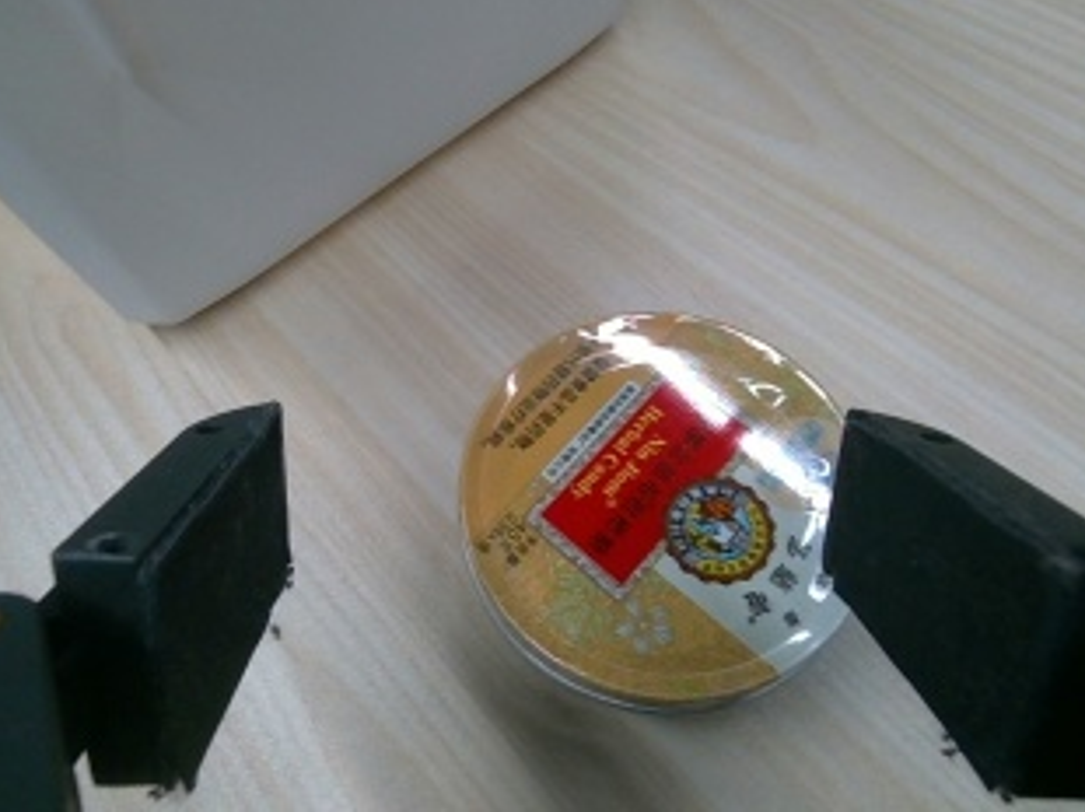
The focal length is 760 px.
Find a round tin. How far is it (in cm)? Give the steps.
Location: (656, 439)
Opposite edges: (649, 316), (657, 708)
Size in pixels = √((657 − 649)² + (708 − 316)²) = 392 px
Real size ≈ 7.0 cm
Depth = focal length × real size ÷ size in pixels = 760 × 7.0 ÷ 392 = 13.6 cm
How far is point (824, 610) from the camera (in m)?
0.12
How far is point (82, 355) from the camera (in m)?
0.18
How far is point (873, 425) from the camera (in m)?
0.09
